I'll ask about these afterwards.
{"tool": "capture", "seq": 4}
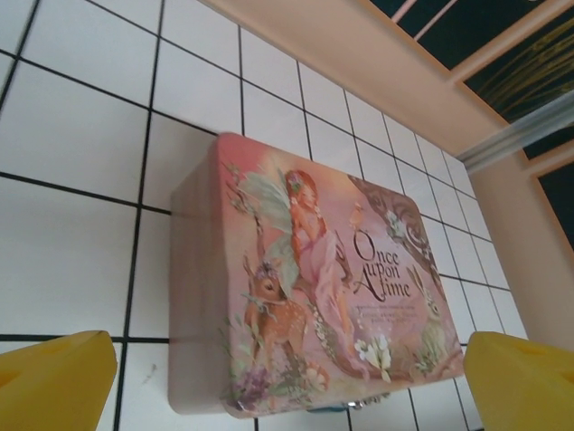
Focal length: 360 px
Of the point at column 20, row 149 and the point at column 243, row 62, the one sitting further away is the point at column 243, row 62.
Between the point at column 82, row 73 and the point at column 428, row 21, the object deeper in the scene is the point at column 428, row 21.
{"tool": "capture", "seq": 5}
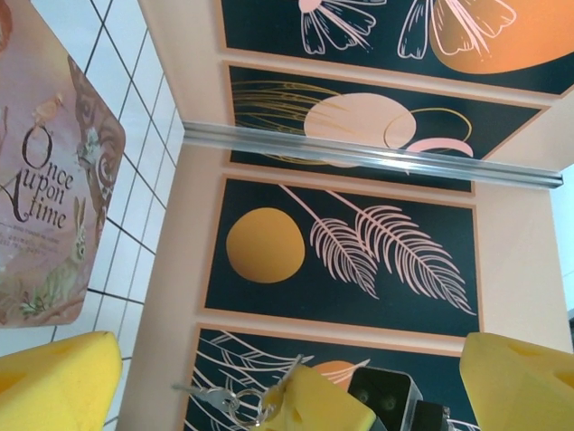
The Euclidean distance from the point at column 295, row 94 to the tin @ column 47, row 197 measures 576 mm.
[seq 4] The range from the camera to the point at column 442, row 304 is 335 mm.
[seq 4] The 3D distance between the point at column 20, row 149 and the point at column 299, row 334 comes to 223 mm.
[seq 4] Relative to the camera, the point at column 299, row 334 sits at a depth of 214 mm.
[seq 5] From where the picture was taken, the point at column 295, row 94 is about 730 mm away.
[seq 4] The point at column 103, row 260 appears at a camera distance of 244 mm.
